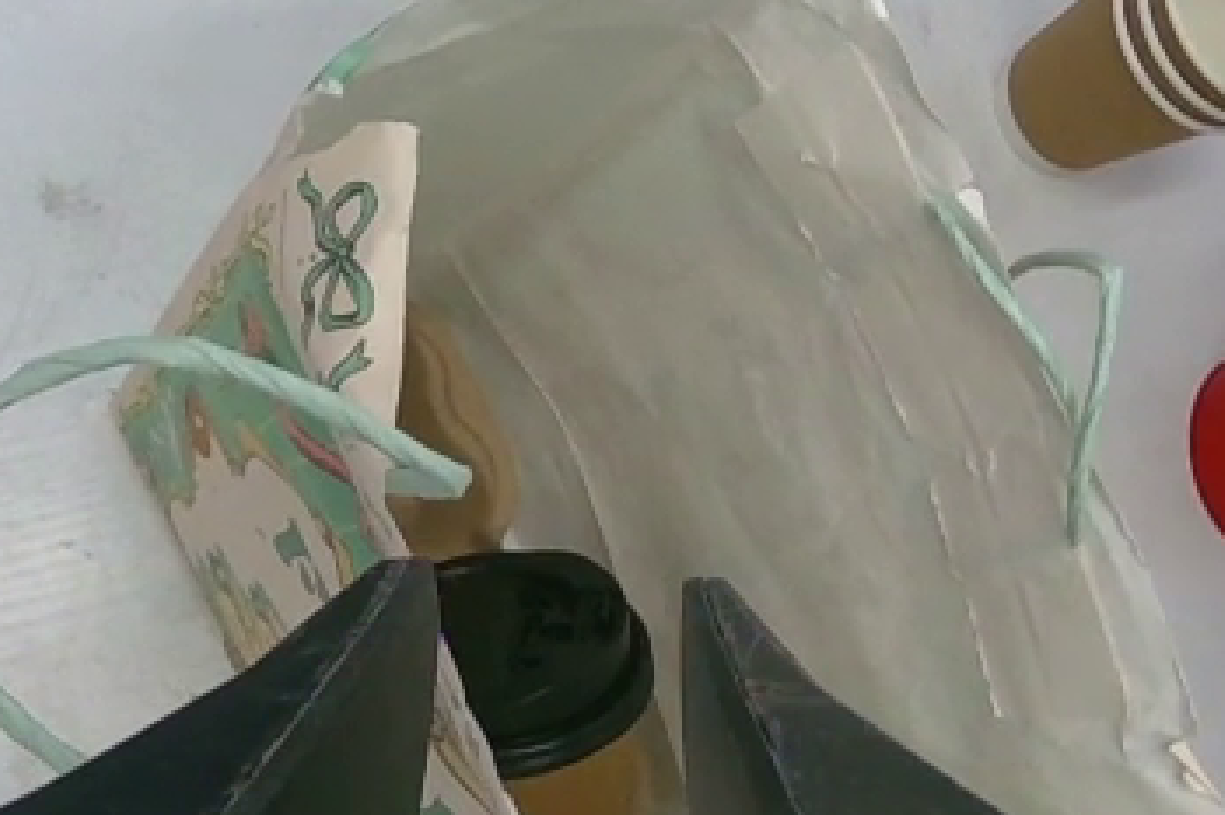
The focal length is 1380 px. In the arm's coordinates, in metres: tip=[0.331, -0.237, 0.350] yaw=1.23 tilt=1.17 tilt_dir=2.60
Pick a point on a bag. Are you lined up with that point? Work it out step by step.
Bag: pixel (687, 218)
Going straight down, the gripper lands at: (154, 707)
Gap right in the image ≈ 0.096 m
Gap up in the image ≈ 0.118 m
Image right, in the arm's axes = (cos(yaw), sin(yaw)) = (cos(1.23), sin(1.23)) = (0.334, 0.942)
Image up, in the arm's axes = (-sin(yaw), cos(yaw)) = (-0.942, 0.334)
Move = gap right × image right + gap up × image up = 0.096 × (0.334, 0.942) + 0.118 × (-0.942, 0.334) = (-0.079, 0.130) m
Goal = tip + move = (0.331, -0.237) + (-0.079, 0.130) = (0.252, -0.107) m
Distance to move = √((-0.079)² + 0.130²) = 0.152 m
Lined up (within 0.02 m)? 0.152 ≥ 0.02, so no
